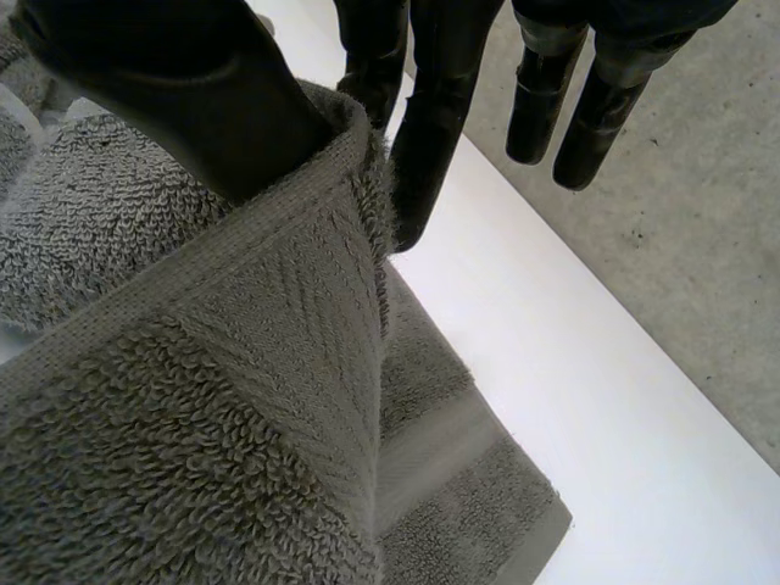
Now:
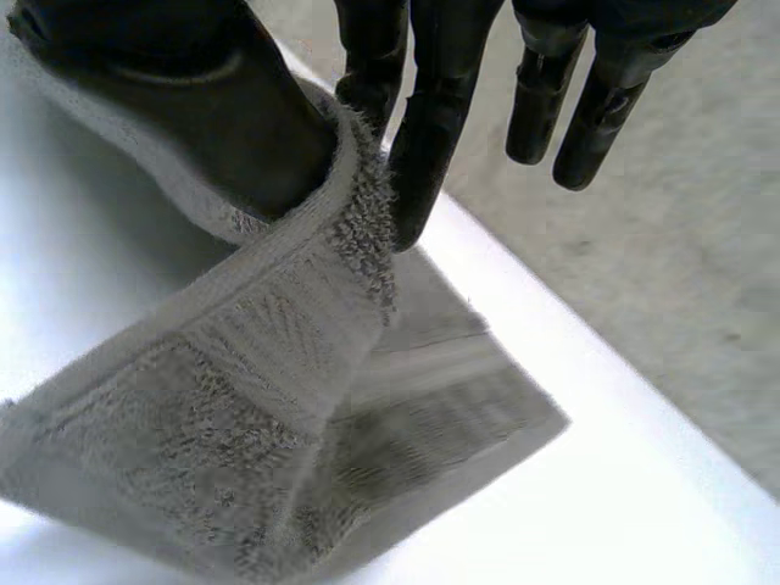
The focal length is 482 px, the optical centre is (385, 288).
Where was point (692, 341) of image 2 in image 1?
[746, 347]
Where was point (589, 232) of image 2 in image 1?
[647, 224]
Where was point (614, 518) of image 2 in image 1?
[641, 516]
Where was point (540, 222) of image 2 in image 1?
[597, 210]
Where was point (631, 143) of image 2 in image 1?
[705, 134]
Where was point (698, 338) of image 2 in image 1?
[753, 344]
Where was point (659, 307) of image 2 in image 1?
[714, 309]
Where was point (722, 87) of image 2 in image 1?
out of view
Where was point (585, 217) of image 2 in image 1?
[645, 209]
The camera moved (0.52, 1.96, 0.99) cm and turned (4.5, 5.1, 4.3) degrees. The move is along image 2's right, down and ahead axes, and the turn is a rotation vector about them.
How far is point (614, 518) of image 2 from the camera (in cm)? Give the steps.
Same point in image 1: (641, 516)
Lens distortion: small
With the camera's turn undone = (641, 516) rotated by (-4.5, -5.1, -4.3) degrees = (614, 534)
Disparity in y = 534 − 518 = 16 px
Pixels from centre = 534 − 288 = 246 px
Depth = (focal length × move down − pixels from centre × move ahead) ÷ disparity = (482 × 1.96 − 246 × 0.99) ÷ 16 = (944.72 − 243.54) ÷ 16 = 701.18 ÷ 16 = 43.8 cm
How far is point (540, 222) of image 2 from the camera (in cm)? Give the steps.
Same point in image 1: (597, 210)
Lens distortion: small
With the camera's turn undone = (597, 210) rotated by (-4.5, -5.1, -4.3) degrees = (541, 237)
Disparity in y = 237 − 222 = 15 px
Pixels from centre = 237 − 288 = -51 px
Depth = (focal length × move down − pixels from centre × move ahead) ÷ disparity = (482 × 1.96 − (-51) × 0.99) ÷ 15 = (944.72 − (-50.49)) ÷ 15 = 995.21 ÷ 15 = 66.3 cm
